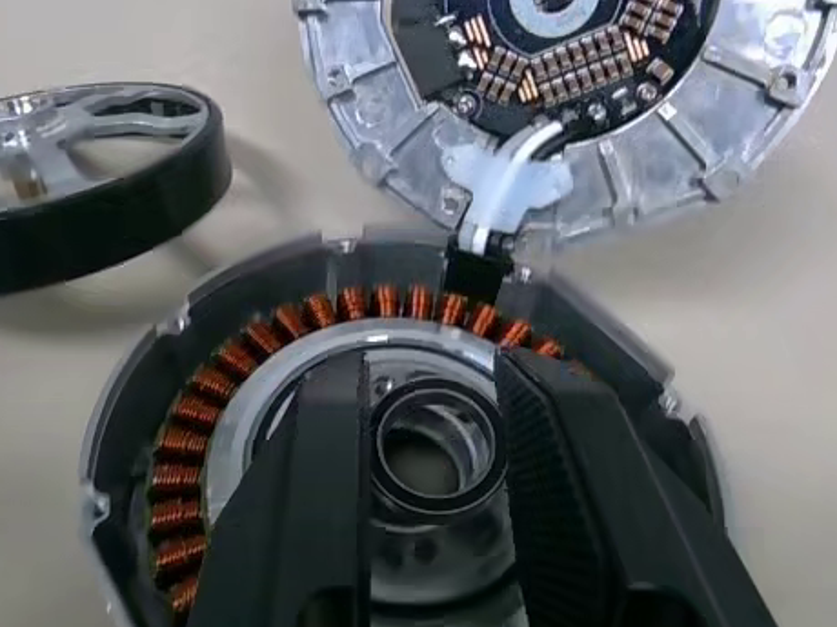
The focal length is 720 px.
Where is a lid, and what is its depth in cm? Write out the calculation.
Pixel: (561, 49)
Edges: (306, 59), (830, 59)
Apparent size = 830 - 306 = 524 px
Actual size ≈ 9.0 cm
Depth = focal length * actual size / apparent size = 720 * 9.0 / 524 = 12.4 cm
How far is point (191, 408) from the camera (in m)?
0.12
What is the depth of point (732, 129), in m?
0.12
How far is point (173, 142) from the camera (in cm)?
16.3
